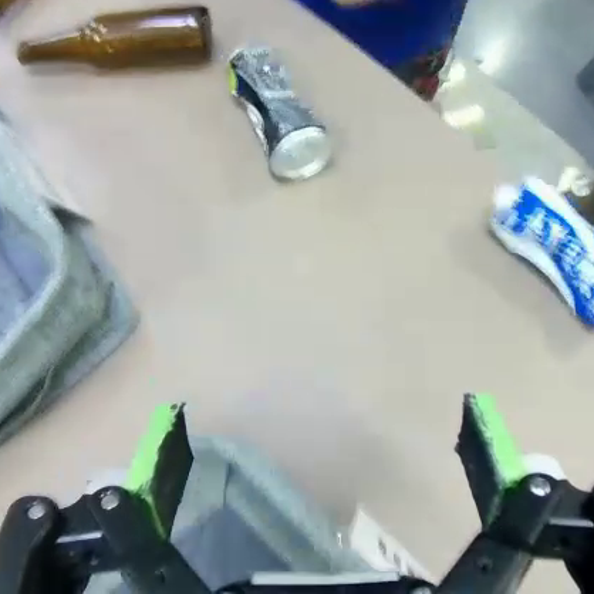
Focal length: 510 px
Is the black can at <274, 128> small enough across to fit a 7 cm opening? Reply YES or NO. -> YES
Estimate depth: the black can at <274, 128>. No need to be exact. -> 37 cm
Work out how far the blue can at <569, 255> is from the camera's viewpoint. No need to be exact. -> 35 cm
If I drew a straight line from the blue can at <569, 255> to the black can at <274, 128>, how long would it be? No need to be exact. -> 24 cm
